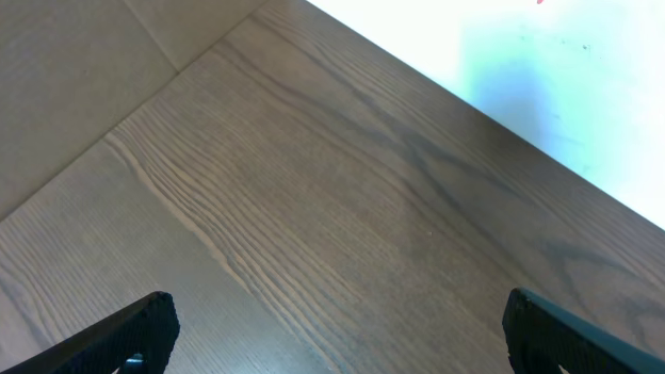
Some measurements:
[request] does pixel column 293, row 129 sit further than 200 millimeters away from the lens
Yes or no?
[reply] yes
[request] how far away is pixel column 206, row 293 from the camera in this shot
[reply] Roughly 386 millimeters.
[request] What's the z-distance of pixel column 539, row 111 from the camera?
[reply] 388 millimeters from the camera.
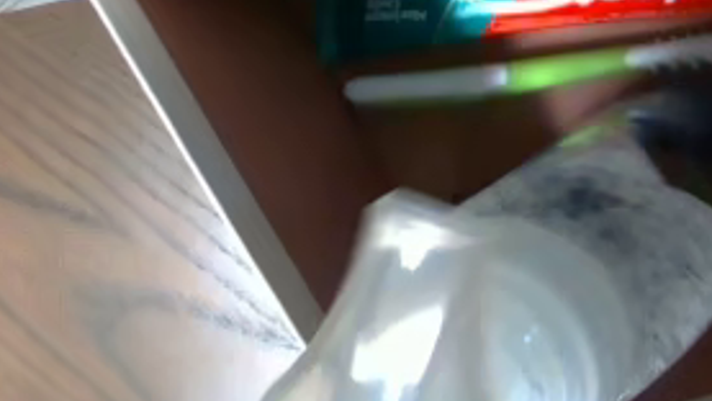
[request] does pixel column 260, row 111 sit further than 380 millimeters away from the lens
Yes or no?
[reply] no
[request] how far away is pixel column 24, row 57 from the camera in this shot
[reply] Roughly 301 millimeters.
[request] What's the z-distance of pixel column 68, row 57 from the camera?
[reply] 295 millimeters from the camera.
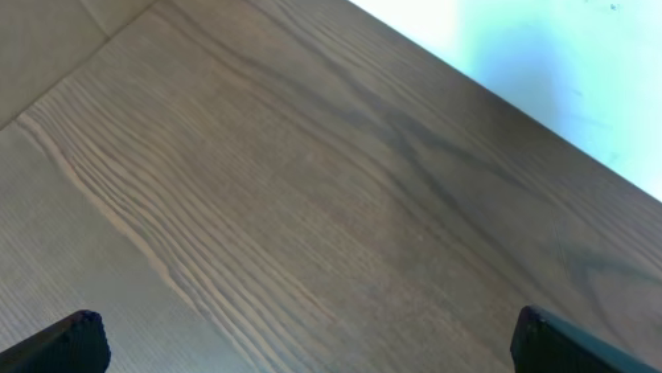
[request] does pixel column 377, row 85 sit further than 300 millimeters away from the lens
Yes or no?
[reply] yes
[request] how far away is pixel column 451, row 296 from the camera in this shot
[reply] Roughly 387 millimeters.
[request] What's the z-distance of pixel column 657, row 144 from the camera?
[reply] 379 millimeters from the camera.
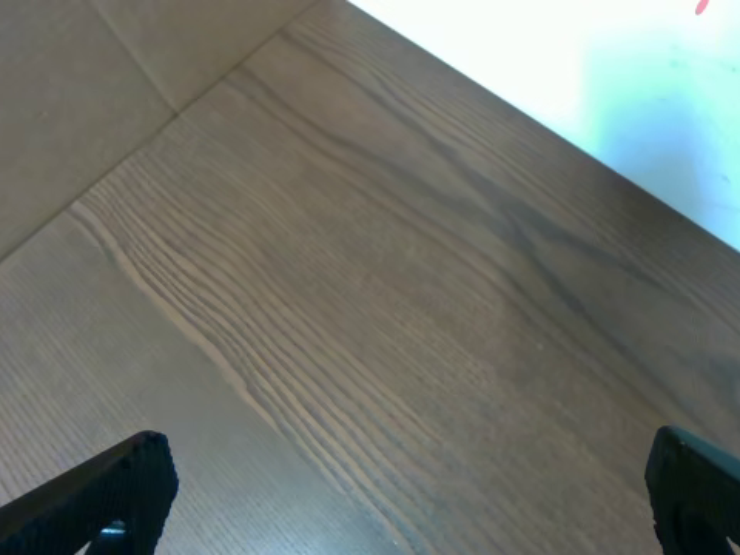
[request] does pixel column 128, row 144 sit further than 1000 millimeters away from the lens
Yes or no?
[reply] no
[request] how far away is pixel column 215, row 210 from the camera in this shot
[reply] Roughly 467 millimeters.
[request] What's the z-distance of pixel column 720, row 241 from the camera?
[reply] 403 millimeters from the camera.
